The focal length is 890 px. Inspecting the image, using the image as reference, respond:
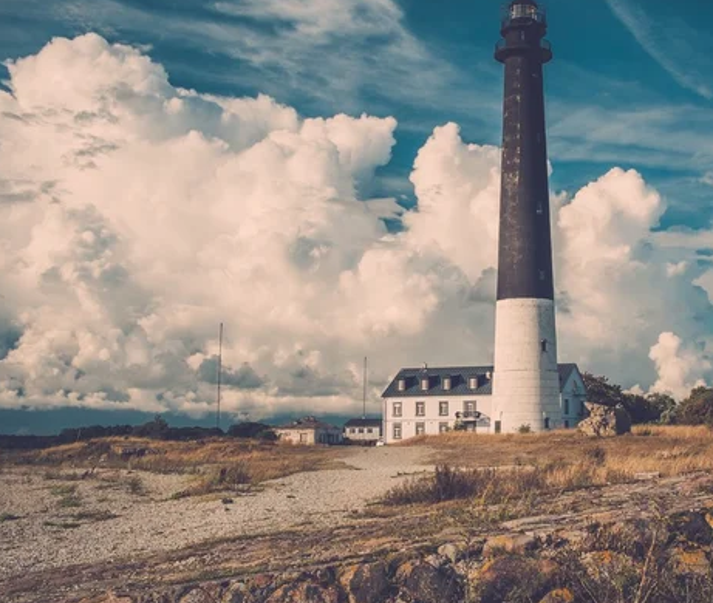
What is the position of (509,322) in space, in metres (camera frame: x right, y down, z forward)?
(8.76, 1.19, 50.71)

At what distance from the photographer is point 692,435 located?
4153 cm

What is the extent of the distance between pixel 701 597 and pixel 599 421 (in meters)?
41.4

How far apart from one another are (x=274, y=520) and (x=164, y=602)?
8422 millimetres

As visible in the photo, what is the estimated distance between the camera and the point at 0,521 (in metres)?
21.9

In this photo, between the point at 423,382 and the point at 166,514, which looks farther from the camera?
the point at 423,382

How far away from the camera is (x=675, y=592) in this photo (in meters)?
9.24

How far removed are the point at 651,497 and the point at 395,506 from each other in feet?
20.6

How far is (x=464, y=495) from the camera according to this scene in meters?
18.1

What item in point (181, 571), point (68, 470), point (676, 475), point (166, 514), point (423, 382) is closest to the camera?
point (181, 571)

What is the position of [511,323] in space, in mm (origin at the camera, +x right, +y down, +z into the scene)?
(8836, 1280, 50645)

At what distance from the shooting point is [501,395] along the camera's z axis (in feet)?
170

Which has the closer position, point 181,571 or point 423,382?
point 181,571

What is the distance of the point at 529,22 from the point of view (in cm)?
5261

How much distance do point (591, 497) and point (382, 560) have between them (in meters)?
5.84

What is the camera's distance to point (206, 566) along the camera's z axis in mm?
12476

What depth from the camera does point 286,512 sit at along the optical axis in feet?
65.6

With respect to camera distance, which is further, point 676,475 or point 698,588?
point 676,475

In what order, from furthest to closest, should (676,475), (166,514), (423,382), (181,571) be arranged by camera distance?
(423,382), (166,514), (676,475), (181,571)

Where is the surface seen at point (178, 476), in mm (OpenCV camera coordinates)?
(-6648, 6570, 33988)

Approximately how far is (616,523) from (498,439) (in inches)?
1531

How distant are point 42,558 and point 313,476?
15272mm

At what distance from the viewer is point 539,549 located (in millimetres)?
10050
